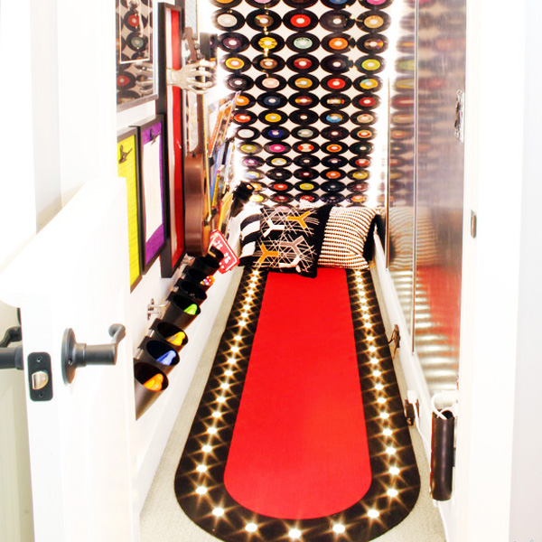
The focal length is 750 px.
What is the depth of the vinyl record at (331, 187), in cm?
426.6
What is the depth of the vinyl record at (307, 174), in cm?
423.6
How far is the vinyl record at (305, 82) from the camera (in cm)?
395.3
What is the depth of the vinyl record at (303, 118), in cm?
405.9
